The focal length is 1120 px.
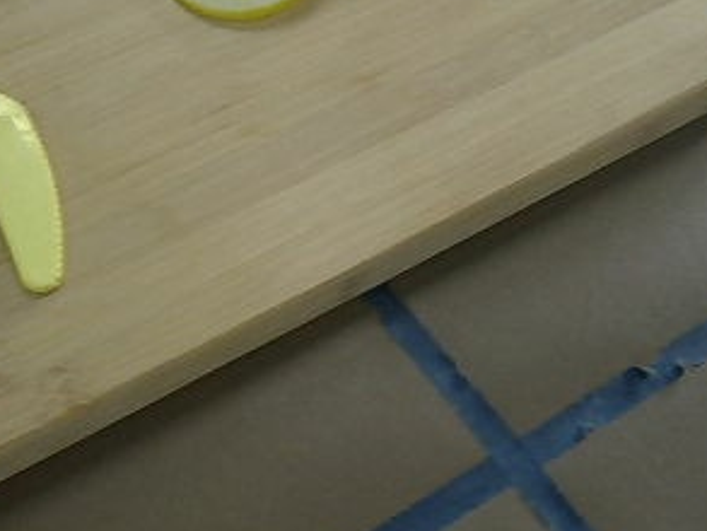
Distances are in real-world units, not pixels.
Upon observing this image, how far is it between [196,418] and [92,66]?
126 mm

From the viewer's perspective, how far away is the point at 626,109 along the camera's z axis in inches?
14.41

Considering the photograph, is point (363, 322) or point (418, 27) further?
point (418, 27)

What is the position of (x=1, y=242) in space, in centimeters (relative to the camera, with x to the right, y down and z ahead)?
(-10.3, -0.7, 32.6)

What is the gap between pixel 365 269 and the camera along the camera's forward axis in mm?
331

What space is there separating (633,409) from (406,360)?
6.6cm

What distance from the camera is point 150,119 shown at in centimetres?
35.4

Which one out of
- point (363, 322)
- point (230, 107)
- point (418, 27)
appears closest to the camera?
point (363, 322)

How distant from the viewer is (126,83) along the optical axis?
362mm

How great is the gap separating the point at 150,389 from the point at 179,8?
0.465 ft

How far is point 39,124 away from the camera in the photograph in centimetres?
35.1

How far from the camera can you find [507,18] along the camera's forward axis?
1.267ft

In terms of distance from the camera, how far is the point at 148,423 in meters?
0.315

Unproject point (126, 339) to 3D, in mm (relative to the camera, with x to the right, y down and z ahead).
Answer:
(-63, 20, 311)

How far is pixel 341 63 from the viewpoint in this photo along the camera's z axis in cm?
37.1

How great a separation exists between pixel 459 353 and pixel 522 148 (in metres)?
0.071

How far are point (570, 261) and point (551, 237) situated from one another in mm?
10

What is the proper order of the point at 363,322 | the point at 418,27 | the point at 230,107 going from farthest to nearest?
1. the point at 418,27
2. the point at 230,107
3. the point at 363,322

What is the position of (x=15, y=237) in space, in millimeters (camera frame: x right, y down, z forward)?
(-99, -8, 325)

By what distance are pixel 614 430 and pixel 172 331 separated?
0.419 feet

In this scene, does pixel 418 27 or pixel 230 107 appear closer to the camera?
pixel 230 107

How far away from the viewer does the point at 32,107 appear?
354 millimetres
